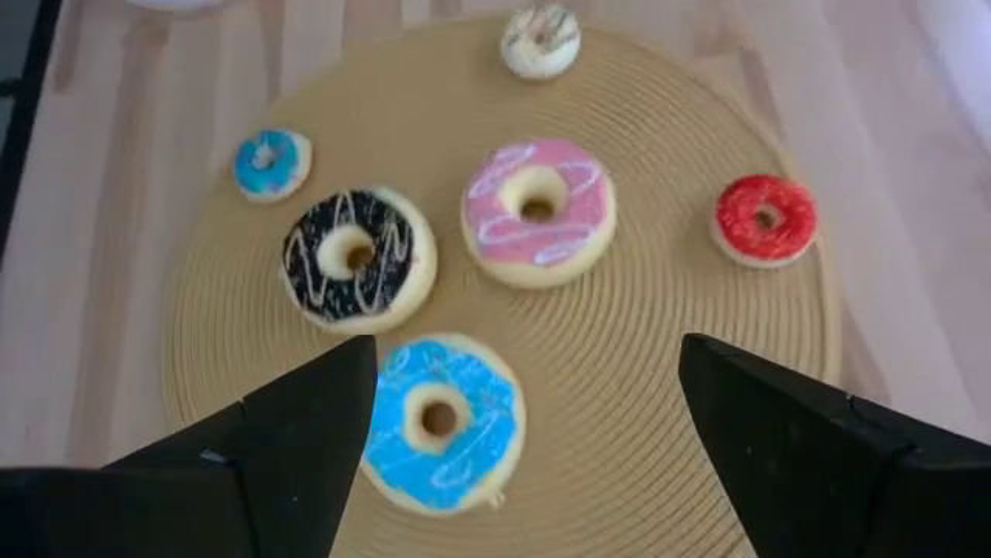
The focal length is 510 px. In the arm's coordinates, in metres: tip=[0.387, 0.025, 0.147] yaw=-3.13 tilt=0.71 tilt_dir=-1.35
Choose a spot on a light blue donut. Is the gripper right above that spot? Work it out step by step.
Light blue donut: pixel (438, 479)
Spot straight below the gripper: (569, 412)
Offset right in the image ≈ -0.055 m
Offset up in the image ≈ -0.029 m
Image right, in the arm's axes = (cos(yaw), sin(yaw)) = (cos(-3.13), sin(-3.13)) = (-1.000, -0.012)
Image up, in the arm's axes = (-sin(yaw), cos(yaw)) = (0.012, -1.000)
Move = offset right × image right + offset up × image up = -0.055 × (-1.000, -0.012) + (-0.029) × (0.012, -1.000) = (0.055, 0.030) m
Target = tip + move = (0.387, 0.025) + (0.055, 0.030) = (0.442, 0.055) m
Distance to move = √(0.055² + 0.030²) = 0.063 m
Lined up (within 0.02 m)? 0.063 ≥ 0.02, so no
